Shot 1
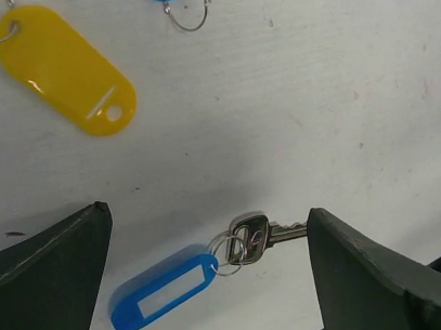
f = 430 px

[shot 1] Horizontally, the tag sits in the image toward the left.
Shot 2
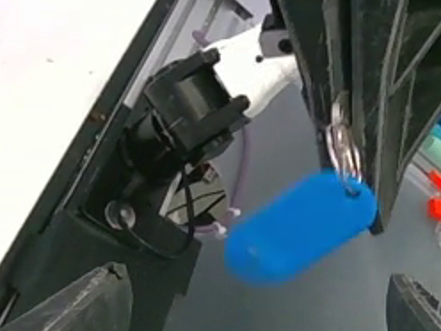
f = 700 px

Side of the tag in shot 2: right.
